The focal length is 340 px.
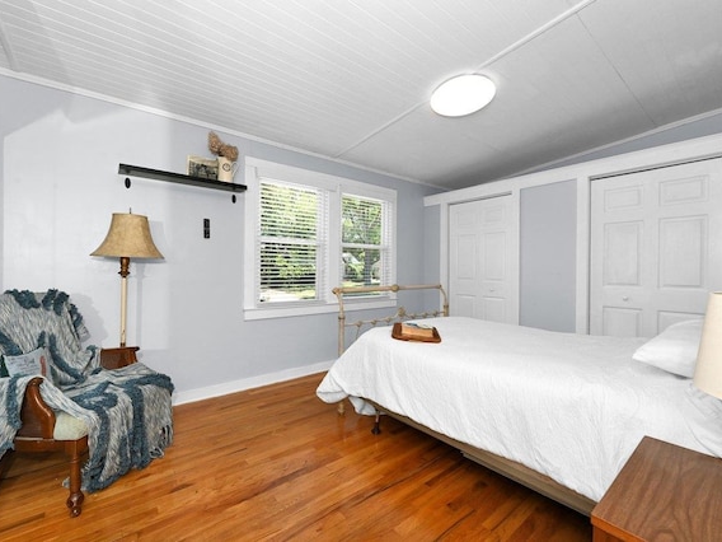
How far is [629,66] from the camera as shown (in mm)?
2335

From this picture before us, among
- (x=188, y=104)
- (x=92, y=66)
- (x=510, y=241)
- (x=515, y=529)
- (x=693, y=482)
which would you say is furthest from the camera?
(x=510, y=241)

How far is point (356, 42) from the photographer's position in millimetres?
2056

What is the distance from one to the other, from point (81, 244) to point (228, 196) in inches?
44.7

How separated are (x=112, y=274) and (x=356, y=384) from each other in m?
2.02

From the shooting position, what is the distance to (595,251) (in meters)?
3.27

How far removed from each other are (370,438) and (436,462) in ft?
1.57

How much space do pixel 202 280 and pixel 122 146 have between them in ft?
3.87

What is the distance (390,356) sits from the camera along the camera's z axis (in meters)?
2.11

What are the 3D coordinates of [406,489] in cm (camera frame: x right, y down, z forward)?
(24, 113, 175)

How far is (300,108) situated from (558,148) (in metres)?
2.73

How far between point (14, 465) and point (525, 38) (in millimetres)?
3895

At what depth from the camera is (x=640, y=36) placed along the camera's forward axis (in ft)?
6.71

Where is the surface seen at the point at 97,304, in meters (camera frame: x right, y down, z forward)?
(-1.95, 0.25, 2.57)

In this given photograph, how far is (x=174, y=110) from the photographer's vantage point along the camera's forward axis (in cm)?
278

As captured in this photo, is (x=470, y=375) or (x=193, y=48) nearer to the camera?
(x=470, y=375)

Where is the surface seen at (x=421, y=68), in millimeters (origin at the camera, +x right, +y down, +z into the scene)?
(410, -1366, 2282)

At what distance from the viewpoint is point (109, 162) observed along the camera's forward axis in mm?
2598

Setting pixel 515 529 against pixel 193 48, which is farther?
pixel 193 48

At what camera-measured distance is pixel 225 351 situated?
3.13 metres

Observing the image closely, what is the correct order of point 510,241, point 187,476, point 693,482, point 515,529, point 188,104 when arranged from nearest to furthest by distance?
point 693,482 → point 515,529 → point 187,476 → point 188,104 → point 510,241

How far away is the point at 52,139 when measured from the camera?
240 cm
